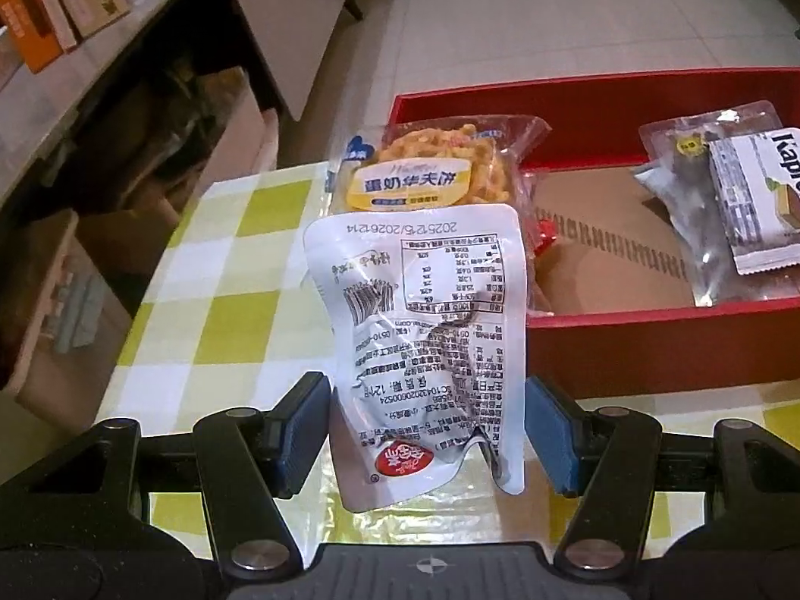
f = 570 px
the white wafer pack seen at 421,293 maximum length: 8.0 cm
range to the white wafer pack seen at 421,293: 15.9 cm
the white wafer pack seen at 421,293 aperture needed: 5.3 cm
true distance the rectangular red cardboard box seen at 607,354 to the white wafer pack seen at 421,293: 11.7 cm
